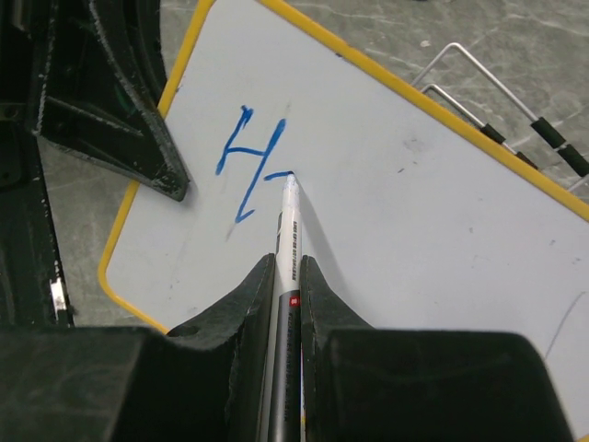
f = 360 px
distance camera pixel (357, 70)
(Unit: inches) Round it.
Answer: 6 inches
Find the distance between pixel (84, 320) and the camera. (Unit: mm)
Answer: 330 millimetres
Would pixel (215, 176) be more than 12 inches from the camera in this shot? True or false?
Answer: False
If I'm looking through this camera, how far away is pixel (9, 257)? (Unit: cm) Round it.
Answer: 34 centimetres
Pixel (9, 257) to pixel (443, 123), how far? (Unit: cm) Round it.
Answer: 39 centimetres
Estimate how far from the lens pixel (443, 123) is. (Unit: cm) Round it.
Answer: 16 centimetres
